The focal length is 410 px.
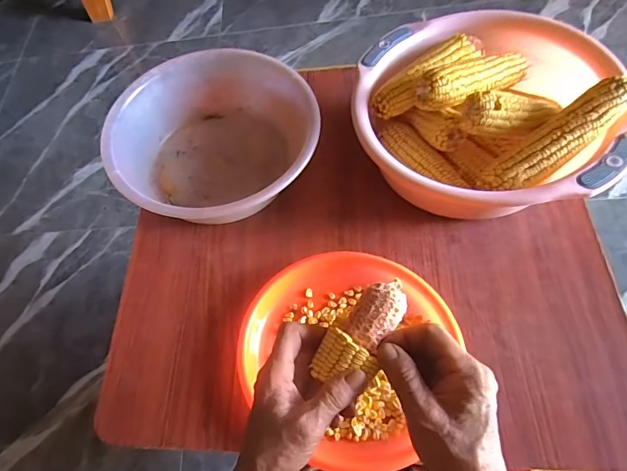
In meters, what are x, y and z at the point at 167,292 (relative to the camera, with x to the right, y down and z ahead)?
(-0.190, 0.073, 0.501)

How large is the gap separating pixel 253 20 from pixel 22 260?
112.3cm

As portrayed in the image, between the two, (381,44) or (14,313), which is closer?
(381,44)

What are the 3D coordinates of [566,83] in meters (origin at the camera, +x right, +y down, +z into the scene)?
(0.301, -0.181, 0.564)

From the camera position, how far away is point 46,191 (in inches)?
43.19

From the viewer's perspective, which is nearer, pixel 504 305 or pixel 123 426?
pixel 123 426

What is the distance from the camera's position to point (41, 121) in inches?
49.03

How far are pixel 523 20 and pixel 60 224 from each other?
3.563 ft

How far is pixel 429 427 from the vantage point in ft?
0.882

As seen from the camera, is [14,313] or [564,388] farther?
[14,313]

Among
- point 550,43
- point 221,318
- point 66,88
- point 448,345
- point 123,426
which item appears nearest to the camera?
point 448,345

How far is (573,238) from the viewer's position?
54.0cm

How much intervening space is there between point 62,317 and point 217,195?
2.087ft

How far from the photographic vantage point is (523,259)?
52.6 cm

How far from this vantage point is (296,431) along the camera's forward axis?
10.61 inches

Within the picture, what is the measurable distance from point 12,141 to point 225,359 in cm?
121.7

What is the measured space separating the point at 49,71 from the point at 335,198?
131.2 cm

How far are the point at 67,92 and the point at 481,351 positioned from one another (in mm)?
1434

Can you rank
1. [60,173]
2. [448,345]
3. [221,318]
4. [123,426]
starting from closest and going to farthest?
[448,345], [123,426], [221,318], [60,173]

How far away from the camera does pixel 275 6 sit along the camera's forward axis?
5.073 ft

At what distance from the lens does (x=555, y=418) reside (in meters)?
0.437

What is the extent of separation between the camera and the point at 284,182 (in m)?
0.496

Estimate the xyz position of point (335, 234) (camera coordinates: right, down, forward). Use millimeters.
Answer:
(25, 0, 552)
